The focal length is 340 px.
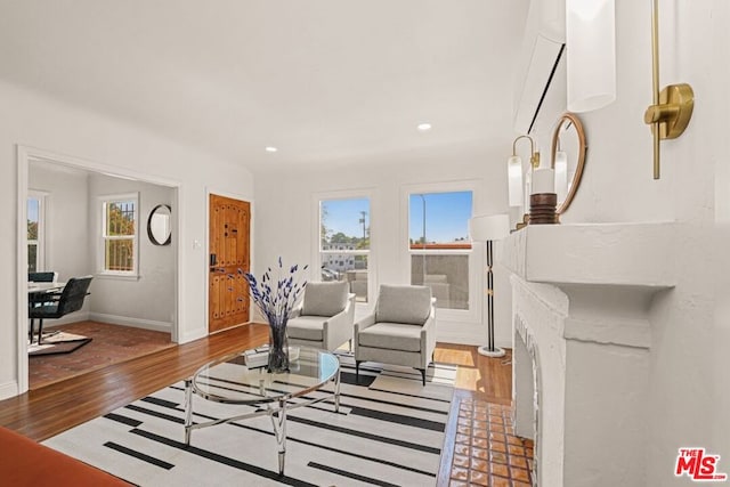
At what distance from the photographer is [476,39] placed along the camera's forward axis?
2.13 m

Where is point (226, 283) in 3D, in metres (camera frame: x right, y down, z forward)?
(-2.11, 0.61, 5.17)

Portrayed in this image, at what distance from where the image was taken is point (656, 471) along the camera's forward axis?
777 mm

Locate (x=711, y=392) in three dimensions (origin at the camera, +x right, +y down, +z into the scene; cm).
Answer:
(61, 26, 59)

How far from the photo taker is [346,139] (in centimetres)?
408

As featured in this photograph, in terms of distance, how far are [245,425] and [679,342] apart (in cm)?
245

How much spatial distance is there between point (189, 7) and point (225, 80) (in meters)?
0.81

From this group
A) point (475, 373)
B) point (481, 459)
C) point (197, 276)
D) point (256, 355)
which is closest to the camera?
point (481, 459)

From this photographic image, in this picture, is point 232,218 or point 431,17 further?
point 232,218

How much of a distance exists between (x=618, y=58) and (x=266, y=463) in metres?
2.41

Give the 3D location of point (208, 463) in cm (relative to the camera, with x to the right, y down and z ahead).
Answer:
(-89, 125, 193)

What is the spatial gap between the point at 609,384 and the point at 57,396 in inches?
149

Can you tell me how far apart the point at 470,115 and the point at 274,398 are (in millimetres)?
3009

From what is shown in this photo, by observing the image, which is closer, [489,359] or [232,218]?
[489,359]

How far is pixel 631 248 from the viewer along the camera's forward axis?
2.40 ft

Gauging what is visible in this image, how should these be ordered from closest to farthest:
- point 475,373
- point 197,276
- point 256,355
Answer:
point 256,355 → point 475,373 → point 197,276

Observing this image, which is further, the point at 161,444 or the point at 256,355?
the point at 256,355

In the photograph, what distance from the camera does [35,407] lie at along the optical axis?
260 cm

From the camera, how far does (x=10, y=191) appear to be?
2.82 metres

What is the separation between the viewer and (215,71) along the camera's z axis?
2520 millimetres

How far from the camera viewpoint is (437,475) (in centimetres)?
183

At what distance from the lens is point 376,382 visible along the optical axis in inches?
122

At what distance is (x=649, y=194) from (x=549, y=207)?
0.23 m
